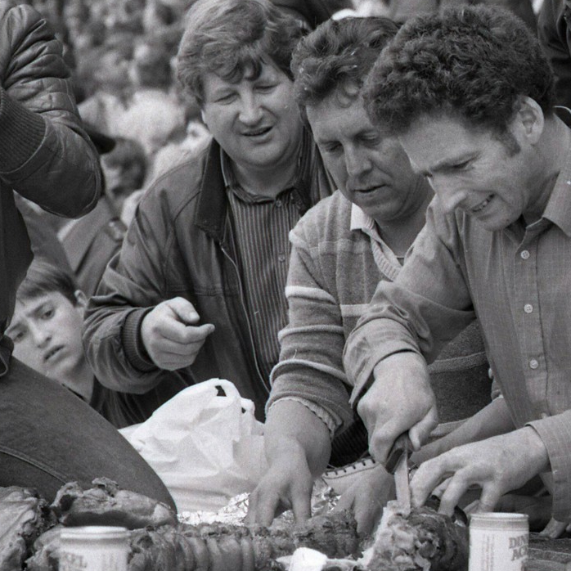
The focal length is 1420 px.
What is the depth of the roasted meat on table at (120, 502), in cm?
289.6
